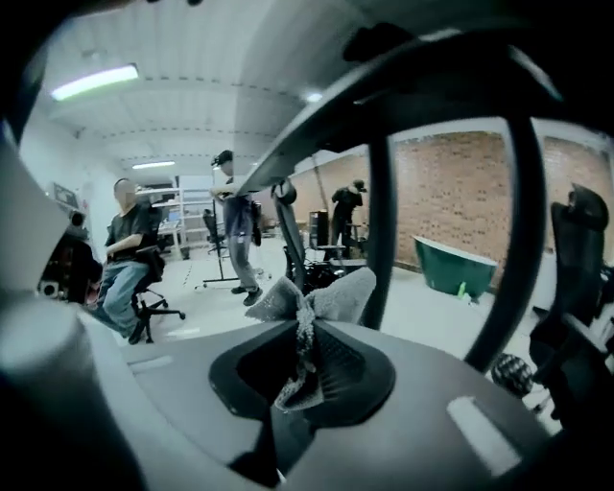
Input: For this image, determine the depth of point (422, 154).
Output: 1.933 m
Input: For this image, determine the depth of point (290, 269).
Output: 0.902 m
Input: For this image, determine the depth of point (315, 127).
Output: 0.120 m
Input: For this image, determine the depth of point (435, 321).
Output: 1.080 m
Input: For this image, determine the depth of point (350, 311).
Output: 0.106 m
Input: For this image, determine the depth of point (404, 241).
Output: 2.495 m
